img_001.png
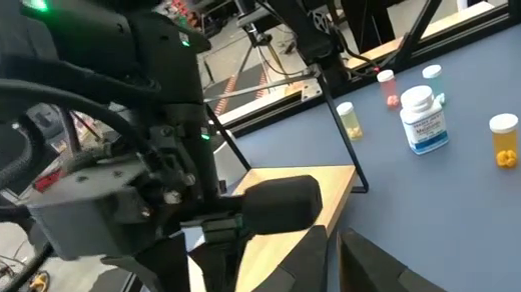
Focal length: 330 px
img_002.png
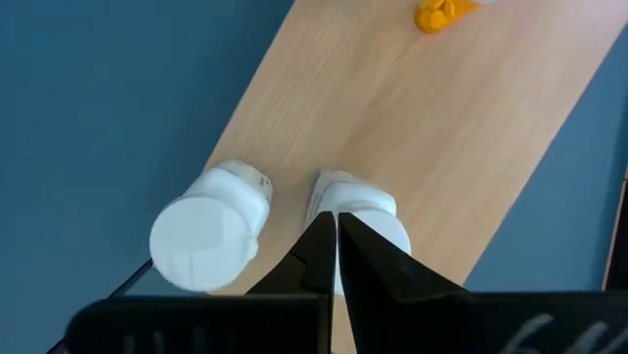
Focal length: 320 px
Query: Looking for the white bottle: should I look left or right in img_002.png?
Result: left
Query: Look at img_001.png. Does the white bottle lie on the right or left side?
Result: right
